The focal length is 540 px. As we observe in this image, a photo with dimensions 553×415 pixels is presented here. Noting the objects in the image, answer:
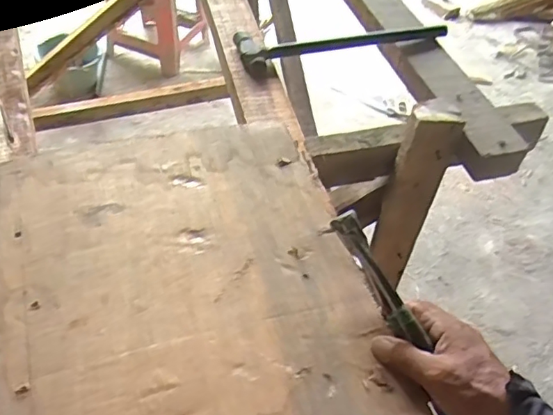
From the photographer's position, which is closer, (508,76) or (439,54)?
(439,54)

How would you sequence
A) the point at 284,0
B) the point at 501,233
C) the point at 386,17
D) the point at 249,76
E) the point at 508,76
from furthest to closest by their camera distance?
the point at 508,76
the point at 501,233
the point at 284,0
the point at 386,17
the point at 249,76

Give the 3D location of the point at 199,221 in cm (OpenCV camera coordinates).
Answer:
(-7.7, 1.4, 54.1)

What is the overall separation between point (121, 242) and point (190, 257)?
6.7cm

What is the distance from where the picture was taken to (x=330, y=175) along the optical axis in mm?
741

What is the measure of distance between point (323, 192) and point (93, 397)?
31.0cm

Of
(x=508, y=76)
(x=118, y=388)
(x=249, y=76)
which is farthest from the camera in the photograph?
(x=508, y=76)

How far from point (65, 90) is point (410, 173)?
1727 mm

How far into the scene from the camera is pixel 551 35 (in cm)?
255.5

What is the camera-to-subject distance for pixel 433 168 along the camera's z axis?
737mm

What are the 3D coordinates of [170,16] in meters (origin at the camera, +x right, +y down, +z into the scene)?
(-0.421, -0.755, 2.128)

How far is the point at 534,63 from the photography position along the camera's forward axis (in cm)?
245.6

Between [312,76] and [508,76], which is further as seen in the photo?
[508,76]

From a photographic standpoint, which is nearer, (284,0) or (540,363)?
(284,0)

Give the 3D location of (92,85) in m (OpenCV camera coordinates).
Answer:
(-0.752, -0.498, 2.195)

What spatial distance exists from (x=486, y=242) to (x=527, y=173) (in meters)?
0.421

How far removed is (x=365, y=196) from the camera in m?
0.820

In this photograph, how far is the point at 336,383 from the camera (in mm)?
448

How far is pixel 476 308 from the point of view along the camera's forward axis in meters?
1.677

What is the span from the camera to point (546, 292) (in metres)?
1.731

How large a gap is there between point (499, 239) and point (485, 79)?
993mm

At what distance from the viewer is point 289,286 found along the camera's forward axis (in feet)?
1.663

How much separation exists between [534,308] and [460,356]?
56.42 inches
